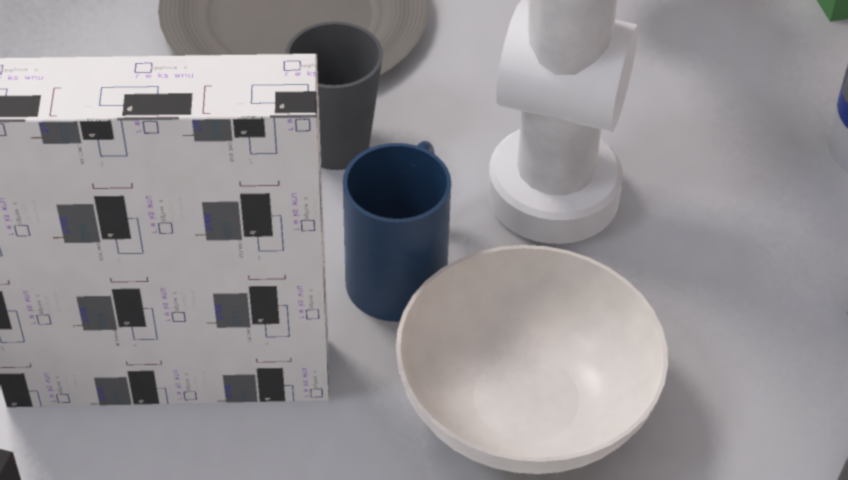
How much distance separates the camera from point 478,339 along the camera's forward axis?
1.218 meters

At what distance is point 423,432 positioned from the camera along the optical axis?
1177 millimetres

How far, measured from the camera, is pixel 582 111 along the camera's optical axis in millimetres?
1194

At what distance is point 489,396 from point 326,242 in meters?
0.190

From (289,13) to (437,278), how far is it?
369 millimetres

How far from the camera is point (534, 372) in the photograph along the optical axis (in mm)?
1208

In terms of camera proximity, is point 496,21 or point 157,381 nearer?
point 157,381

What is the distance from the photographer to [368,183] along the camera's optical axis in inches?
48.28

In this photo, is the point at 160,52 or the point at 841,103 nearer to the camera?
the point at 841,103

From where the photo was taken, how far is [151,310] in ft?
3.639

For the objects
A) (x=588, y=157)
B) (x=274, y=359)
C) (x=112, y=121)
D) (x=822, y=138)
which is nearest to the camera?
(x=112, y=121)

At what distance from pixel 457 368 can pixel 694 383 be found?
0.170m

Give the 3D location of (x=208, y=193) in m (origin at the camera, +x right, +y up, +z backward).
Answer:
(-0.131, 0.028, -1.027)

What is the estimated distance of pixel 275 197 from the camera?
103.2cm

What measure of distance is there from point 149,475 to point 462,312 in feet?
0.817

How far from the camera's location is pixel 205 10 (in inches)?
57.20

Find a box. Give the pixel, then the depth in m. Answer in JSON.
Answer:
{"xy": [161, 231], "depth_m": 1.051}

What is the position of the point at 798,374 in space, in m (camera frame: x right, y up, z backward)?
(0.270, -0.097, -1.216)

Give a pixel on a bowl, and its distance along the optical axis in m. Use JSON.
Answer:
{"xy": [531, 358], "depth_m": 1.216}
